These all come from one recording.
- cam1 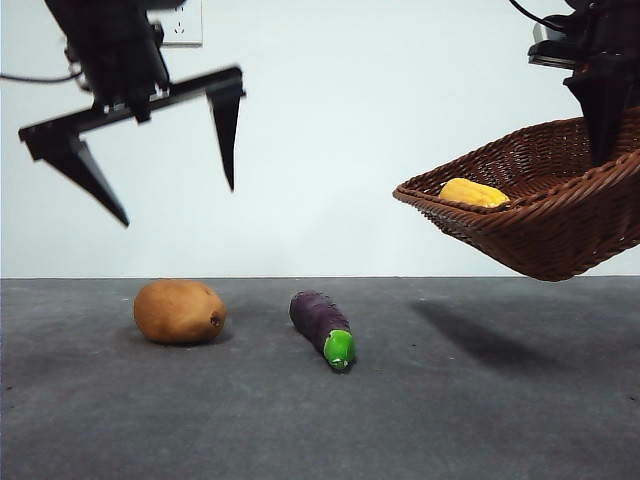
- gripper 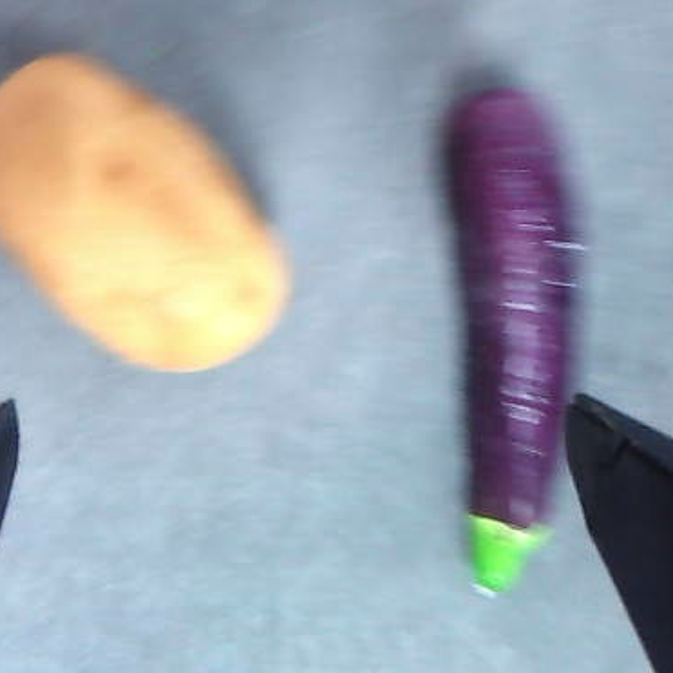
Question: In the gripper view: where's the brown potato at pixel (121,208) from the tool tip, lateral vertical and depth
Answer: left: 0.041 meters, then up: 0.015 meters, then forward: 0.072 meters

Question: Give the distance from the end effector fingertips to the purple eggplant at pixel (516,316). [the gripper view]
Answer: 0.149 meters

